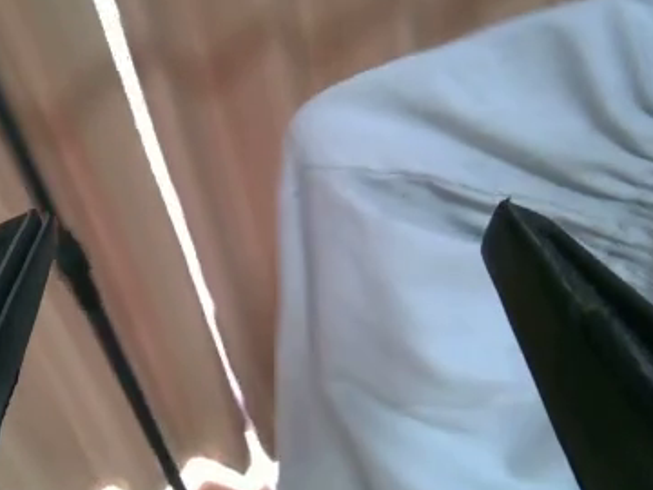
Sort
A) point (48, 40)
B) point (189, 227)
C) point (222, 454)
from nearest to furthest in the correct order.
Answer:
point (48, 40) → point (189, 227) → point (222, 454)

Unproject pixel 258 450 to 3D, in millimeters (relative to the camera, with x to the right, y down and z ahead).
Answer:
(-139, 415, 1175)

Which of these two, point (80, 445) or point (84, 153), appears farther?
point (80, 445)

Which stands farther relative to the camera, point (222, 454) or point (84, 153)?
point (222, 454)

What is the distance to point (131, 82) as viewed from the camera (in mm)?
682

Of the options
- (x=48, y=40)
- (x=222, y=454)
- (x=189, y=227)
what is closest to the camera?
(x=48, y=40)

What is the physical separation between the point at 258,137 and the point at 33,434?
64.3 cm

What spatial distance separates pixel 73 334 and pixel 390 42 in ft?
2.050

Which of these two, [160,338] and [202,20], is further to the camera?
[160,338]

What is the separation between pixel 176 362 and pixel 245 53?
516 mm

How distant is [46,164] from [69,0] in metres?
0.209

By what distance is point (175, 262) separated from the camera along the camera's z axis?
848mm

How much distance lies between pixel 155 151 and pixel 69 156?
10.9 cm

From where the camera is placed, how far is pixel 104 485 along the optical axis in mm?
1079

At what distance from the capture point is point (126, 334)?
2.958 ft

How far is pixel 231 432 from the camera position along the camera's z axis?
3.638 ft

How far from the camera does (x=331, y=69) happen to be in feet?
2.620

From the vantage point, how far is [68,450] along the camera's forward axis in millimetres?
994

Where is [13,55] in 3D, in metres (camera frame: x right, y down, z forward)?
(-0.357, -0.219, 0.626)

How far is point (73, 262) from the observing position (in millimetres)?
558

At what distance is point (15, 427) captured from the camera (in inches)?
36.10

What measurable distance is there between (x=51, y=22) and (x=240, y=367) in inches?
25.38

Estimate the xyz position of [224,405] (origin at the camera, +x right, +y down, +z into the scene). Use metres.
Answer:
(-0.188, 0.294, 1.058)
